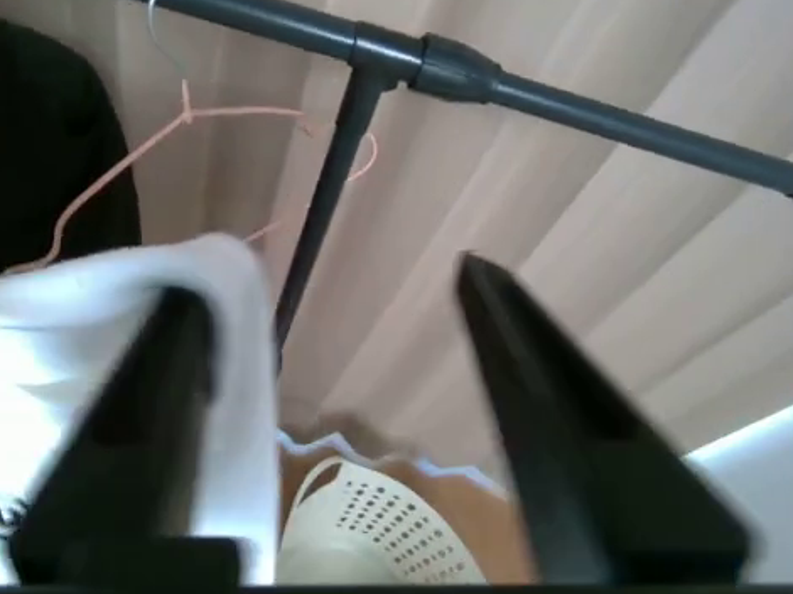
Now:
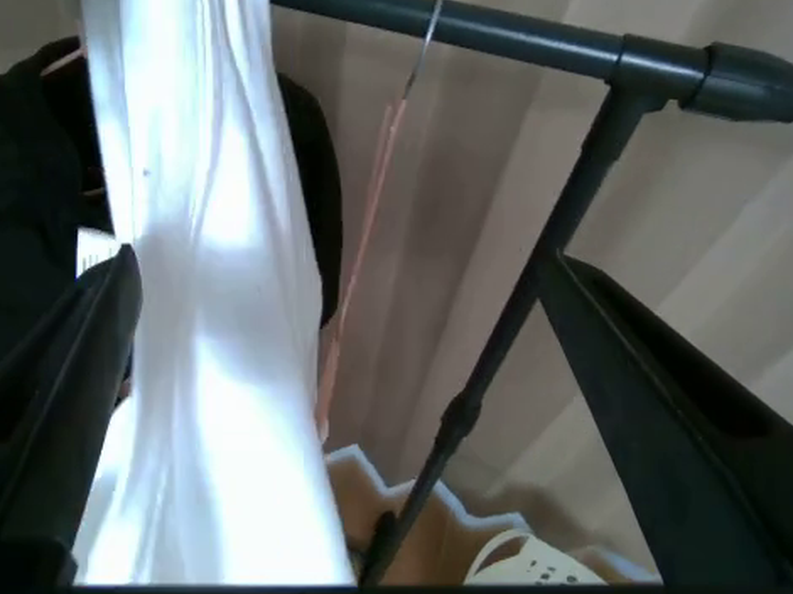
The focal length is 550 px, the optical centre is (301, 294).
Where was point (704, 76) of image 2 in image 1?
[421, 62]
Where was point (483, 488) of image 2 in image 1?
[304, 420]
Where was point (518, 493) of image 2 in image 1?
[334, 418]
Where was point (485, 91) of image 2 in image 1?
[265, 51]
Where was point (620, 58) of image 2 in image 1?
[355, 42]
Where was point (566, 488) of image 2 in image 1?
[372, 409]
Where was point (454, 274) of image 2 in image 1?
[256, 227]
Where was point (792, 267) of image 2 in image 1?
[520, 207]
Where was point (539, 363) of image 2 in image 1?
[339, 303]
